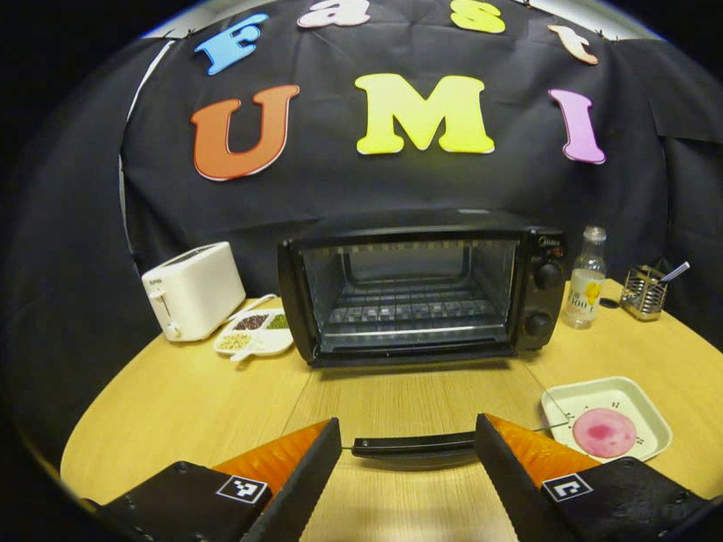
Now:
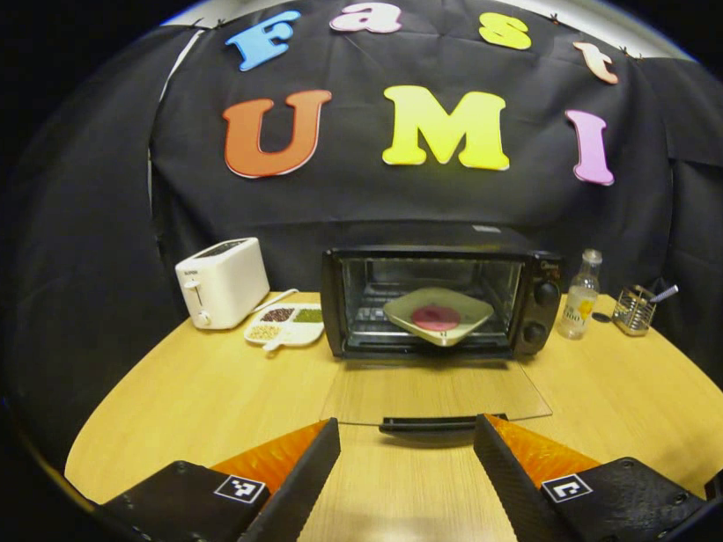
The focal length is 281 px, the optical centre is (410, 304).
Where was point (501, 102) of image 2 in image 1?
[480, 84]
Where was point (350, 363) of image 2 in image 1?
[324, 372]
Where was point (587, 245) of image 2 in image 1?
[588, 223]
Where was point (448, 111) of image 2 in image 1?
[424, 96]
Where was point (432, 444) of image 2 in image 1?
[422, 466]
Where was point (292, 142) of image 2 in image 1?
[261, 139]
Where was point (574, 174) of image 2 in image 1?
[564, 154]
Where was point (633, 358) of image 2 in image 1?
[647, 345]
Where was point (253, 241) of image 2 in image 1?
[223, 245]
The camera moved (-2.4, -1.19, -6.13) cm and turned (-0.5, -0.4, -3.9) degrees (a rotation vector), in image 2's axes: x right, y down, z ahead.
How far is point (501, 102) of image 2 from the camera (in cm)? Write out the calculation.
Same point in image 1: (480, 84)
Lens distortion: too large to triangulate
Depth by eye: about 56.0 cm
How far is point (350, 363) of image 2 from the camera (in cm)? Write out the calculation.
Same point in image 1: (324, 372)
Lens distortion: too large to triangulate
Depth by eye: about 41.9 cm
